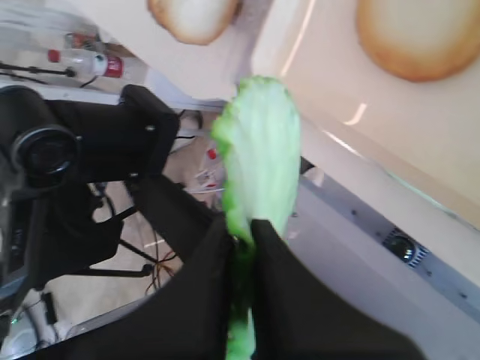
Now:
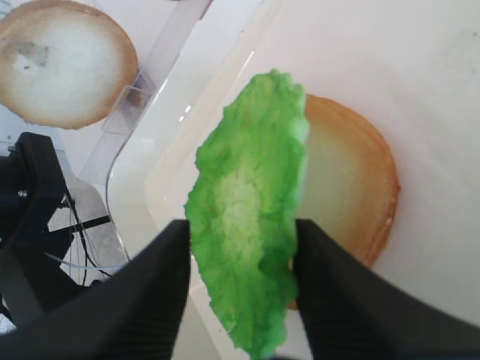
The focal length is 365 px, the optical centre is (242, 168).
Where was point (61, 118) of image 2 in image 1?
[198, 35]
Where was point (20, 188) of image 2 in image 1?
[146, 124]
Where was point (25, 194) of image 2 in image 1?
[152, 128]
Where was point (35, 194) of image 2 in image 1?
[160, 127]
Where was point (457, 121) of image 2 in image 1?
out of view
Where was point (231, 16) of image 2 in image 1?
out of view
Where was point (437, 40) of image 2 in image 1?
out of view
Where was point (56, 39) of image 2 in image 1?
out of view
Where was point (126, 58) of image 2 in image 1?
out of view
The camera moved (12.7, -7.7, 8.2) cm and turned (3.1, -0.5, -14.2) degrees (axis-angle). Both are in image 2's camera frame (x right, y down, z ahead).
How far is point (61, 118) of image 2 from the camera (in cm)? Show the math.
Same point in image 1: (198, 35)
Lens distortion: small
Corrected for the turn = (198, 35) rotated by (-3.1, 0.5, 14.2) degrees = (233, 51)
Shift in x = 233 - 61 = 172 px
Pixels from centre = 233 - 242 = -9 px
Depth = (focal length * move right - pixels from centre * move ahead) / shift = (365 * 12.7 - (-9) * 8.2) / 172 = (4635.5 - (-73.8)) / 172 = 4709.3 / 172 = 27.4 cm
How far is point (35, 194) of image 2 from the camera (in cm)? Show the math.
Same point in image 1: (160, 127)
Lens distortion: small
Corrected for the turn = (160, 127) rotated by (-3.1, 0.5, 14.2) degrees = (174, 128)
Shift in x = 174 - 35 = 139 px
Pixels from centre = 174 - 242 = -68 px
Depth = (focal length * move right - pixels from centre * move ahead) / shift = (365 * 12.7 - (-68) * 8.2) / 139 = (4635.5 - (-557.6)) / 139 = 5193.1 / 139 = 37.4 cm
